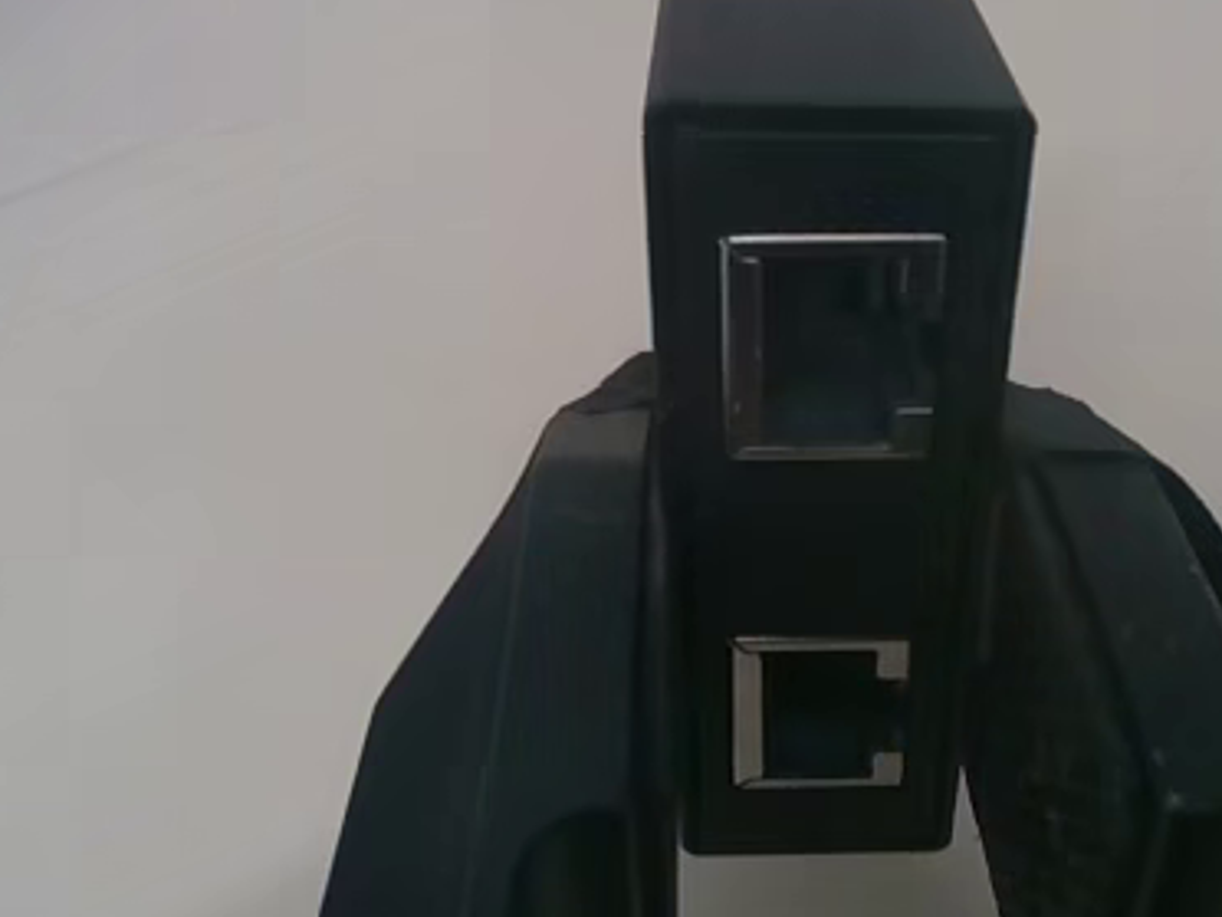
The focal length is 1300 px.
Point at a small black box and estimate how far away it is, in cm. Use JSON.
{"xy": [842, 129], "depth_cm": 6.8}
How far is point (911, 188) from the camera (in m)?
0.069
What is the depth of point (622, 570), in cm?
6.9
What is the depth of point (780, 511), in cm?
7.6
